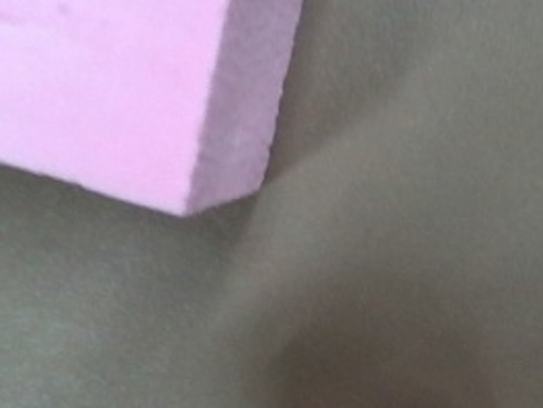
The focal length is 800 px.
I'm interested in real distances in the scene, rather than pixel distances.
### Find the distance between pixel [95, 370] and pixel [394, 398]. Tell me briefly.
6.8 cm or so.

### Determine whether pixel [394, 398] is located at a distance greater than 9 cm from the camera. Write 1 for yes and 0 for no.
1

### Depth estimate for pixel [277, 107], please. Tell me briefly.
17.2 cm.

